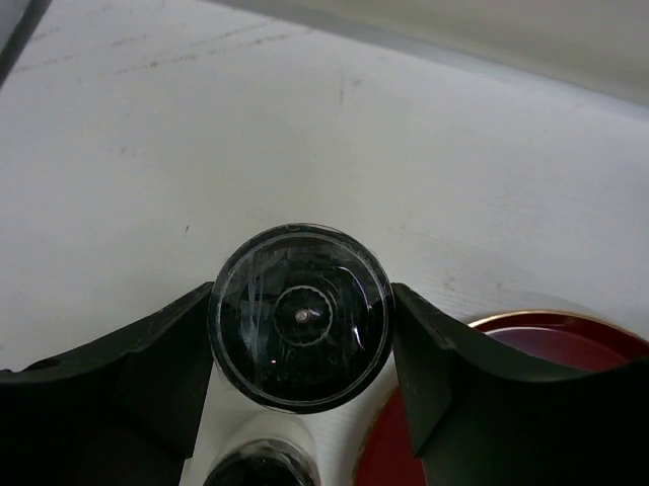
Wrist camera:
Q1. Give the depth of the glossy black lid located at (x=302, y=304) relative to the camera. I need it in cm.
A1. roughly 13.1 centimeters

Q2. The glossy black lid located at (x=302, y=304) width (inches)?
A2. roughly 2.4 inches

